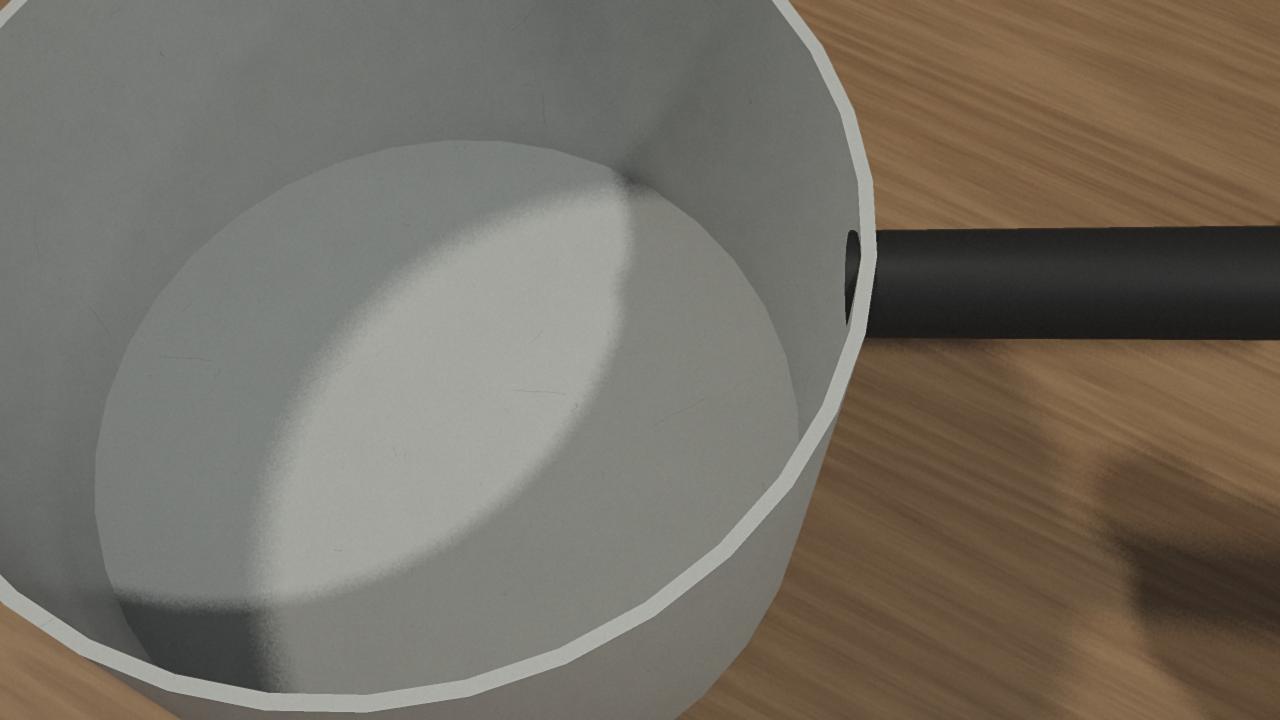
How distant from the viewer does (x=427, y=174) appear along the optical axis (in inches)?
16.94

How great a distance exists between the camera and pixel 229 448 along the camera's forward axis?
1.289 ft

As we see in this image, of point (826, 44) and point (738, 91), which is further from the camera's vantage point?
point (826, 44)

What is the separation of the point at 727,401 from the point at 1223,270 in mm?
152

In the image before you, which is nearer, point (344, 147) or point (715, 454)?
point (715, 454)

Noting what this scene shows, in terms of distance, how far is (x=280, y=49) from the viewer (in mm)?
384

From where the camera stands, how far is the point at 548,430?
39.4 centimetres

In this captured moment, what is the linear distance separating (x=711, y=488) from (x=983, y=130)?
0.467 feet

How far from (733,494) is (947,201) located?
11.3cm

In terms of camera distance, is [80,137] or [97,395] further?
[97,395]

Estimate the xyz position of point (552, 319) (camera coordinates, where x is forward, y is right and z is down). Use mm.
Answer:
(409, -24, -11)

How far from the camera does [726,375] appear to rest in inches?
15.76

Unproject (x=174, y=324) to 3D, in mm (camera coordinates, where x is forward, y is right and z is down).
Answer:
(410, -130, -10)

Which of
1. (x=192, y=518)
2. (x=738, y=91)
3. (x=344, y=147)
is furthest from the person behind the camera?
(x=344, y=147)

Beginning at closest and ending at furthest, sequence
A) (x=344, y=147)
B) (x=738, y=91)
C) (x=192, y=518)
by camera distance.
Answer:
(x=738, y=91) < (x=192, y=518) < (x=344, y=147)

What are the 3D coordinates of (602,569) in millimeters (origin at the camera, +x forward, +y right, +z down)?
(377, -10, 54)

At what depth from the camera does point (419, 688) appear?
0.25m

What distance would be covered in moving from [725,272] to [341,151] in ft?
0.39

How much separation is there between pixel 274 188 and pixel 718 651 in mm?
193

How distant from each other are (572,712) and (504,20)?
0.612 ft

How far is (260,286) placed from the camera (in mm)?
415

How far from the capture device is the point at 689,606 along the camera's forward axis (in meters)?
0.27

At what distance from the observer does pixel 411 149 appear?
434 mm
